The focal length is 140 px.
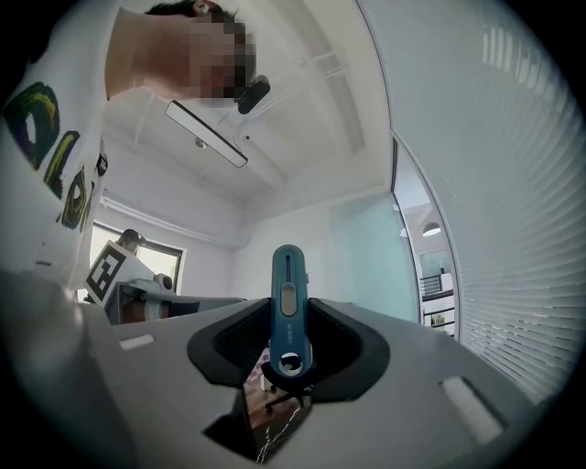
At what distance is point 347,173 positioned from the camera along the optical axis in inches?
84.11

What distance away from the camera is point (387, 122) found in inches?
32.59

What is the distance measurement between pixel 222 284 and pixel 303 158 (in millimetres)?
3059

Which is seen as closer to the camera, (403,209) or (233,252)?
(403,209)

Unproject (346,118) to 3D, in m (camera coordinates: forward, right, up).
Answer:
(1.732, 0.836, 1.779)

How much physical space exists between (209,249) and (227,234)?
19.49 inches

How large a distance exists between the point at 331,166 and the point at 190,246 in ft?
10.147

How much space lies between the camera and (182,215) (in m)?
2.065

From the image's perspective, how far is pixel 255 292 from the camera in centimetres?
227.1

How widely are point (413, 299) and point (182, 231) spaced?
3.360 metres

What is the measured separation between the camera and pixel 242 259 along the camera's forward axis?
271.8cm

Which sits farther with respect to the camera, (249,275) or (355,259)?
(249,275)

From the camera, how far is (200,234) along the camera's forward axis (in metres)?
2.152

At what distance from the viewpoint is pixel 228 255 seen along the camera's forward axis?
115.04 inches

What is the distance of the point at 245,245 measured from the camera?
2798mm

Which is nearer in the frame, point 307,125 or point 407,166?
point 407,166

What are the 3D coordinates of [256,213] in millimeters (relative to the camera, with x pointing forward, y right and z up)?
(2951, -794, 397)
